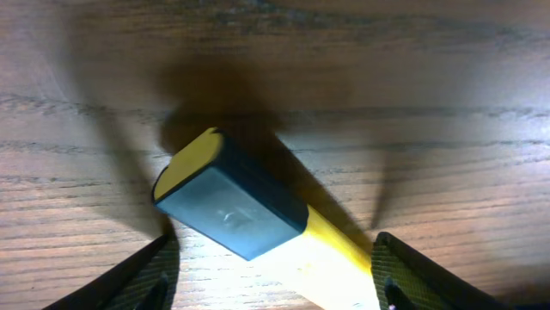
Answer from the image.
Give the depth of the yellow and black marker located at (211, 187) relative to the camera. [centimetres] 6.0
